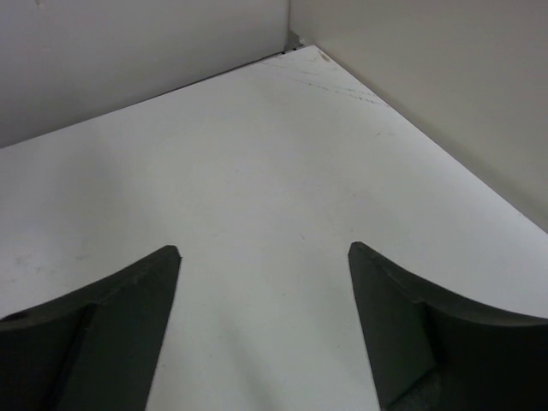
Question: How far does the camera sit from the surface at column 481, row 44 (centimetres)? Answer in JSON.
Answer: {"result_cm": 42.0}

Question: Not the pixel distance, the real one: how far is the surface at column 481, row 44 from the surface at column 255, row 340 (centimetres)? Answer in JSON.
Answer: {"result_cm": 44.9}

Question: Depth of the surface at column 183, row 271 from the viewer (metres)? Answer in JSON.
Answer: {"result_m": 0.412}

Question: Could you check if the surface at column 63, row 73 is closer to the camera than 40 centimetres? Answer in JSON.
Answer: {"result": false}

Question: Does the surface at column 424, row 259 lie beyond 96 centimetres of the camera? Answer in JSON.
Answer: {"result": false}

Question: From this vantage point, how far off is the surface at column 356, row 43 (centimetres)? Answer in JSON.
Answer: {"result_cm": 61.3}

